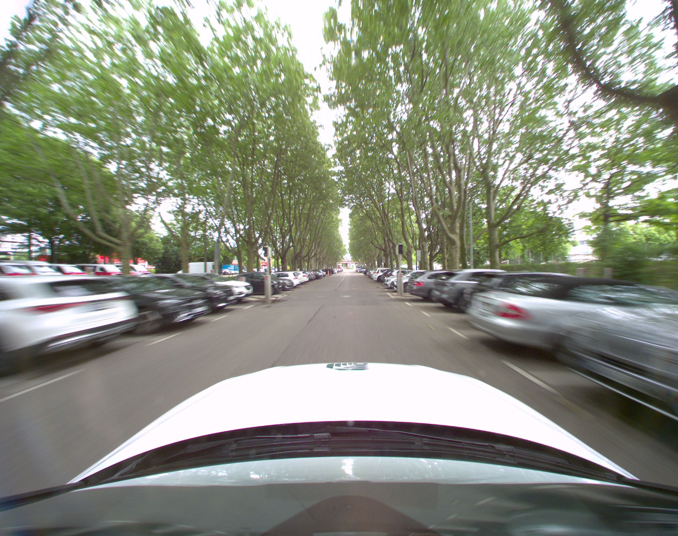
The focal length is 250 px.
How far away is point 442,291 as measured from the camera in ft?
29.8

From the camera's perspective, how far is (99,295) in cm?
494

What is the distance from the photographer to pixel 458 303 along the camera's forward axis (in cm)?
822

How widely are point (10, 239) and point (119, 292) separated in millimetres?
55508

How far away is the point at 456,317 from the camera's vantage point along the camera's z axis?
7778 millimetres

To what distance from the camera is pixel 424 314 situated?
324 inches

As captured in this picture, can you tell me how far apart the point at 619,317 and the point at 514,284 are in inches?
108

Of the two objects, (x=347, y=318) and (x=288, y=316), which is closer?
(x=347, y=318)

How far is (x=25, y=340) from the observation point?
13.4ft

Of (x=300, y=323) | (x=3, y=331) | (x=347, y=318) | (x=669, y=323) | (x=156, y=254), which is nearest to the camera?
(x=669, y=323)

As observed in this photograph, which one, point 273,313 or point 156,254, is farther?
point 156,254

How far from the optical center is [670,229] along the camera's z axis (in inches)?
892

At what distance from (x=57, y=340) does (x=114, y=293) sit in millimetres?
1264

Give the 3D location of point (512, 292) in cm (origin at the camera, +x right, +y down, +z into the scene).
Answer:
(310, 47, 466)

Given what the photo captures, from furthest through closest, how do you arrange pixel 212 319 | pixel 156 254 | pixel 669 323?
pixel 156 254 > pixel 212 319 > pixel 669 323

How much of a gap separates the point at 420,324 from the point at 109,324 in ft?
22.6

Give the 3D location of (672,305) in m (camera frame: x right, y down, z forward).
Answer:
(3.65, 0.43, 2.82)

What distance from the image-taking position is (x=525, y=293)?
4574mm

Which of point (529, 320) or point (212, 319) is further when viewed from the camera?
point (212, 319)

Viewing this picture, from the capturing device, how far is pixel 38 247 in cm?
3145

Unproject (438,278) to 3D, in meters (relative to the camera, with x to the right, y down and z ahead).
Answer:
(3.61, 0.46, 9.64)

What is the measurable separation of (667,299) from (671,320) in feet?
4.33

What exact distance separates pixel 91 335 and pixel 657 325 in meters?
8.05
